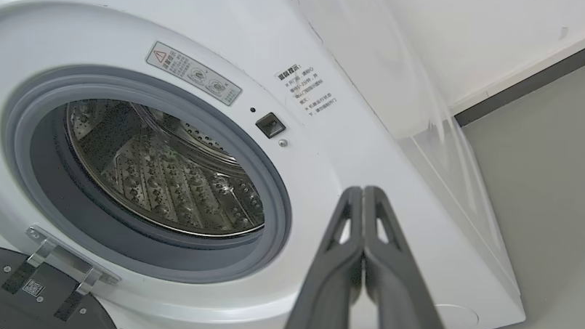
Of the two, pixel <97, 89> and pixel <102, 295>, the farther is pixel <102, 295>.
The image puts pixel <211, 251> at a depth of 0.599 m.
Straight-line distance, pixel <76, 112> to pixel <97, 89>: 0.202 m.
From where the picture was taken, pixel <280, 101> is about 0.327 m away.
The camera depth at pixel <76, 112> is 0.550 m.
Straight-line distance, pixel <280, 101> to pixel <41, 195>: 0.371 m.
Behind pixel <235, 15>, at a greater camera distance, sits pixel <41, 195>, by 0.221 m.
